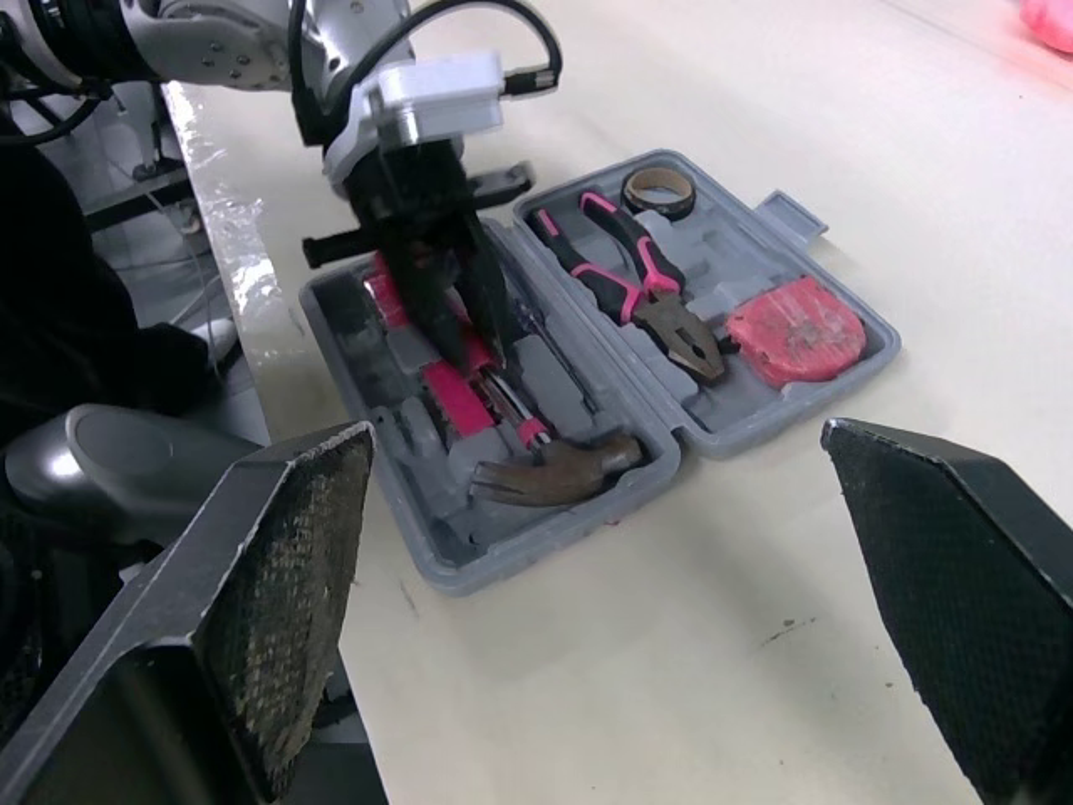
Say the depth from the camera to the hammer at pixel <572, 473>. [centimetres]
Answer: 26.7 cm
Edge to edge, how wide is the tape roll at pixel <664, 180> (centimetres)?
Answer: 4.2 cm
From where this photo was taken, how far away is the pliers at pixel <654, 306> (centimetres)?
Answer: 32.5 cm
